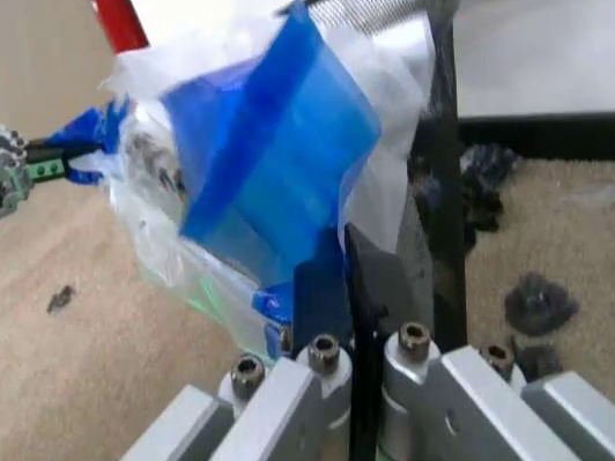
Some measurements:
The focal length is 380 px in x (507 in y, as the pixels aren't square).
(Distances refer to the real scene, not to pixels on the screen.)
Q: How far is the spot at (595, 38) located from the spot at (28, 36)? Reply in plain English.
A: The segment joining the spot at (595, 38) and the spot at (28, 36) has a length of 220.3cm.
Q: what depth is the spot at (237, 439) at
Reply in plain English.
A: Measured from the camera, the spot at (237, 439) is 6.3cm away.
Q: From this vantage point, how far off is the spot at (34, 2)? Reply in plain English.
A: In camera coordinates, the spot at (34, 2) has a depth of 177.4cm.
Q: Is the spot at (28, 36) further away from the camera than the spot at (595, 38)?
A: Yes
